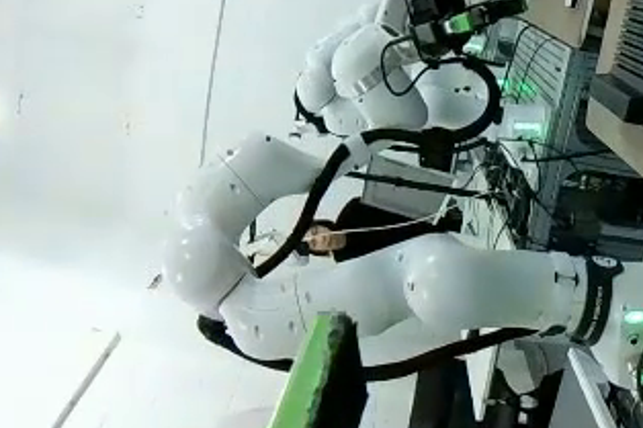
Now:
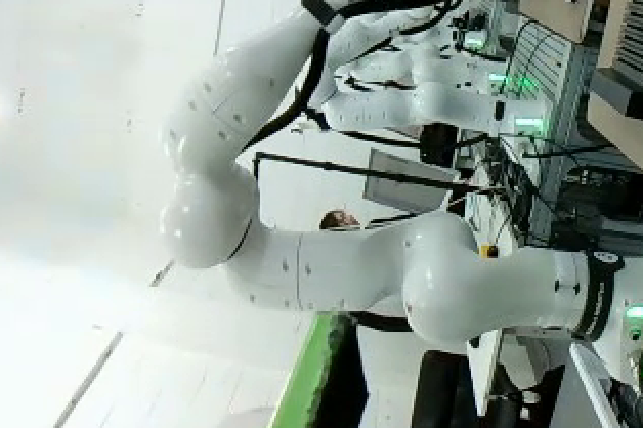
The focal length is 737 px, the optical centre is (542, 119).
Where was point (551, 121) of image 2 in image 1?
[550, 126]
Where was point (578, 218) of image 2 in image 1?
[576, 222]
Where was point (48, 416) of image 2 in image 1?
[45, 418]
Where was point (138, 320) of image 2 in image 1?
[136, 323]
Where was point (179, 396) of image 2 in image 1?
[177, 398]
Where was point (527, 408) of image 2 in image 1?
[525, 413]
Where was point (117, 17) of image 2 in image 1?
[117, 19]
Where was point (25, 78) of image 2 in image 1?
[24, 80]
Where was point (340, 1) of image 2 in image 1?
moved
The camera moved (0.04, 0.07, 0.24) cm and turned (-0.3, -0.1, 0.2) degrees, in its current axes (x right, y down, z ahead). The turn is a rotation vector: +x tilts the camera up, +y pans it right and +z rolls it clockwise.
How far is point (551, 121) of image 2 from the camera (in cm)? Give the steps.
In image 1: (550, 126)
Lens distortion: small
Without the rotation = (550, 126) rotated by (0.3, 0.1, -0.2) degrees = (551, 122)
Shift in y = 122 - 121 = 1 px, too small to triangulate
Depth by eye ≈ 207.7 cm
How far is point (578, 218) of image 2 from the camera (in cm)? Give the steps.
In image 1: (576, 222)
Lens distortion: small
Without the rotation = (576, 222) rotated by (0.3, 0.1, -0.2) degrees = (578, 218)
Shift in x = 578 - 578 = 0 px, too small to triangulate
Depth by eye ≈ 243.6 cm
